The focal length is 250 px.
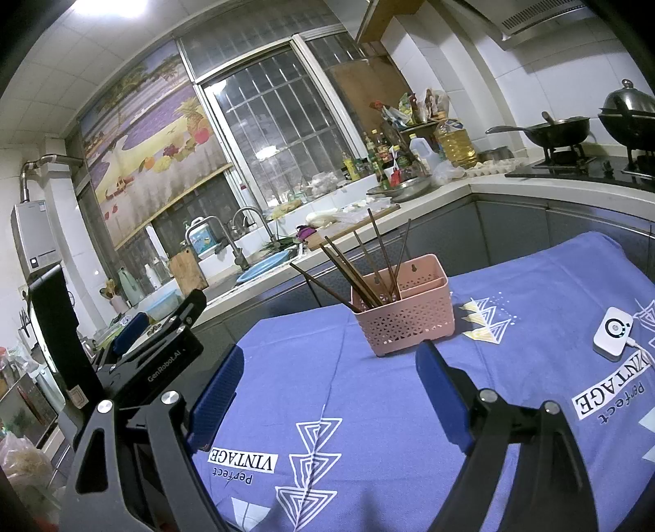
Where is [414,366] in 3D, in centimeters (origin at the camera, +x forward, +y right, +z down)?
(37.8, 13.9, 14.0)

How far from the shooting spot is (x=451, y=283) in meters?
0.54

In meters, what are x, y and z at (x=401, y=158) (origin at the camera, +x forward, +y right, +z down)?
(1.149, 0.373, -0.626)

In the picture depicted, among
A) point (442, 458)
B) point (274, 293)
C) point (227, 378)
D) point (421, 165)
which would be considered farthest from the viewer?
point (421, 165)

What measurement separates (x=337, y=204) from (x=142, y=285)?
1.42 meters

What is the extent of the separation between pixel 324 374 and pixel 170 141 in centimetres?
160.9

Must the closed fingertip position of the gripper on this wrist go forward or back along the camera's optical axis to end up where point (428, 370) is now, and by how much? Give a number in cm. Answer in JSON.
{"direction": "back", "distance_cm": 3.4}

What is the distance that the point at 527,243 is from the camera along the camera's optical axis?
26.02 inches

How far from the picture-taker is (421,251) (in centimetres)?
91.0

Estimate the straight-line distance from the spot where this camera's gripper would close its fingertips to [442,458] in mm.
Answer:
239

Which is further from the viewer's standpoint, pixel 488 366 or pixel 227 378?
pixel 488 366

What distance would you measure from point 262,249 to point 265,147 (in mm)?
692

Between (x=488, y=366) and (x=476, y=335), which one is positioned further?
(x=476, y=335)

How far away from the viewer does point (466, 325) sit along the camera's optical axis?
394 mm

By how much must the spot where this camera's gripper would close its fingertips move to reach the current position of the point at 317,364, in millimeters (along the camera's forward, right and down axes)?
(367, -23, 133)

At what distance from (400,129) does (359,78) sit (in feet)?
1.73

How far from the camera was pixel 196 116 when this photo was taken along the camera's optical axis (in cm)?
115.4

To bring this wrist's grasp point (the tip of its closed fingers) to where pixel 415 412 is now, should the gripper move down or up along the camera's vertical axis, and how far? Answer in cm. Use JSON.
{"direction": "down", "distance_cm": 14.6}

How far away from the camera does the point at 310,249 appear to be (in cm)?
92.8

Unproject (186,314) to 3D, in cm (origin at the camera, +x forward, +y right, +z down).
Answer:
(16.1, -10.3, 2.4)

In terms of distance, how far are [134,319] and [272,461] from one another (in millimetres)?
293

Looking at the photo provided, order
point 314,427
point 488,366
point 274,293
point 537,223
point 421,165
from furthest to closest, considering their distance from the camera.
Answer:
point 421,165 → point 274,293 → point 537,223 → point 314,427 → point 488,366

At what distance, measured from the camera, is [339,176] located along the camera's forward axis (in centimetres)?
134.8

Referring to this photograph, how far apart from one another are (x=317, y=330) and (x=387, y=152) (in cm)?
114.0

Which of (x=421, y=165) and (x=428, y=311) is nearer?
(x=428, y=311)

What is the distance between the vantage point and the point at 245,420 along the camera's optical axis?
424 millimetres

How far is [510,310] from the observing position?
1.196 ft
